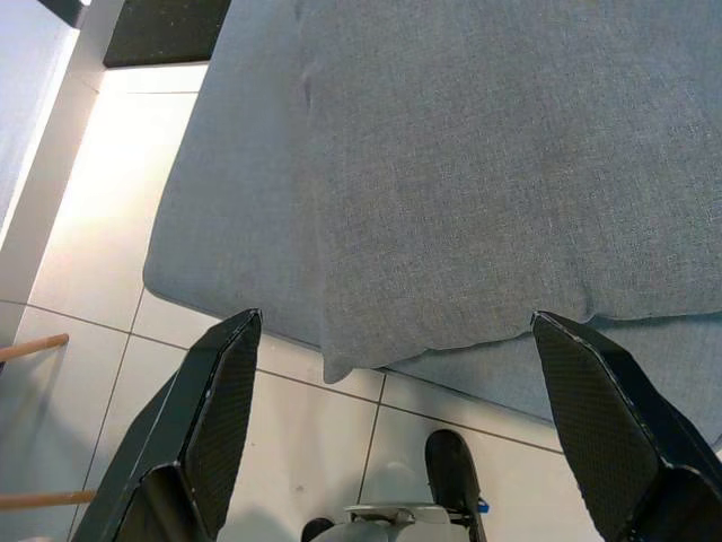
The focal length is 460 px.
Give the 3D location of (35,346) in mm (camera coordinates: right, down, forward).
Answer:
(-737, 175, 1021)

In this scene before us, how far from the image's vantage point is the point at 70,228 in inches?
43.88

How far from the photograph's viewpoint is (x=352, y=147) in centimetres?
26.5

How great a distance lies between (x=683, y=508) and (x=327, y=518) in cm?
77.5

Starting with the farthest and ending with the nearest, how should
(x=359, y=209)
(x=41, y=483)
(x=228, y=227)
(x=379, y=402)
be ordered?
(x=41, y=483), (x=379, y=402), (x=228, y=227), (x=359, y=209)

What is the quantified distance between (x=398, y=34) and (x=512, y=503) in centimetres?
61.4

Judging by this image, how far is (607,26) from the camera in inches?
9.05

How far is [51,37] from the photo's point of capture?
1109 millimetres

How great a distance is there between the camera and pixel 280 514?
2.495 ft

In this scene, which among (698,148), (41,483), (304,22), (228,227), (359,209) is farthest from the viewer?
(41,483)

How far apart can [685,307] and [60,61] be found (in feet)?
4.590

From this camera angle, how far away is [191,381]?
8.1 cm

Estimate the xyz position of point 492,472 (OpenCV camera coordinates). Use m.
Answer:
(0.186, 0.291, 0.648)

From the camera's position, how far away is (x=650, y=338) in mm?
304

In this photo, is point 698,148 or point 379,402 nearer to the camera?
point 698,148

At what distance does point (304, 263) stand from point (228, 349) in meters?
0.314

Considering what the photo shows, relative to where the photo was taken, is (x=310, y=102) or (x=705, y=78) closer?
(x=705, y=78)

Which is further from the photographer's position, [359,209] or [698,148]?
[359,209]

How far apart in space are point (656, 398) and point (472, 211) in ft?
0.525

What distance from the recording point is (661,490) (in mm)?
68

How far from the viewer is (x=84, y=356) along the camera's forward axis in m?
1.006

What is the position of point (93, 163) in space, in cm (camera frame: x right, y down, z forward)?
(-67.9, -26.6, 114.2)

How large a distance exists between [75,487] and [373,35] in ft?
3.504
